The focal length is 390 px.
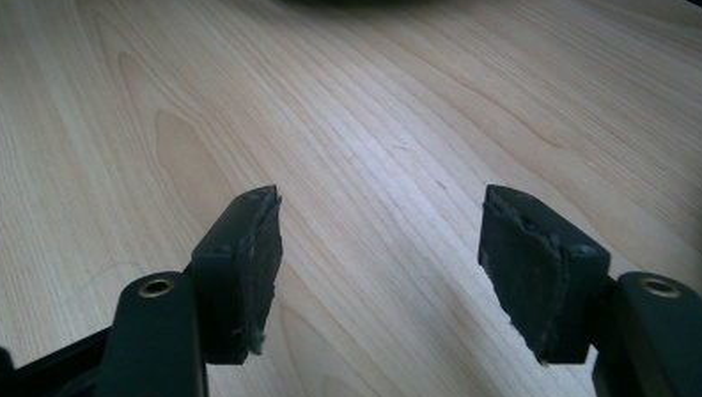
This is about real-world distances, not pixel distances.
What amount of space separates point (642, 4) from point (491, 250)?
0.171 meters

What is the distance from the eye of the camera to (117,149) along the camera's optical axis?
0.198 metres

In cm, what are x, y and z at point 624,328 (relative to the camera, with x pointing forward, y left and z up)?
(6.2, -4.4, -2.1)

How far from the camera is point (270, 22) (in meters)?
0.218

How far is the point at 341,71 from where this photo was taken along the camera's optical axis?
194mm

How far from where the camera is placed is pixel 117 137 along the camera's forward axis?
201 millimetres

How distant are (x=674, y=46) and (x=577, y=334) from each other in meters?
0.167

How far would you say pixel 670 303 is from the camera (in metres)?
0.062

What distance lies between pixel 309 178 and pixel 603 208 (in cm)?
11.8

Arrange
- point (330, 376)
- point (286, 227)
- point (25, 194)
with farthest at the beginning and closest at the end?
1. point (25, 194)
2. point (286, 227)
3. point (330, 376)

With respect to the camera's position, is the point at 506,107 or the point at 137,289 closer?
the point at 137,289

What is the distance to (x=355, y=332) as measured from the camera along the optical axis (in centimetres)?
14.2

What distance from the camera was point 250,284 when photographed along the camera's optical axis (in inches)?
2.50

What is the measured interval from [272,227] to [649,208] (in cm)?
14.3

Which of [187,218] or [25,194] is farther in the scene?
[25,194]

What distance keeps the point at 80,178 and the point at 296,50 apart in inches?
5.08

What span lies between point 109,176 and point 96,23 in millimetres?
122

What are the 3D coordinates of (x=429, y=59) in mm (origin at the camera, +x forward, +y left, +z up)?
(188, -39, 69)

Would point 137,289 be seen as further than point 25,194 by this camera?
No

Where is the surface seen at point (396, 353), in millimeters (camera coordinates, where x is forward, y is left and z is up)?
(137, -16, -55)

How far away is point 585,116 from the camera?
0.162 m

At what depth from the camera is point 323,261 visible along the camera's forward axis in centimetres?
15.5

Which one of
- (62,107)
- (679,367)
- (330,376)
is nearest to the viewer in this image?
(679,367)
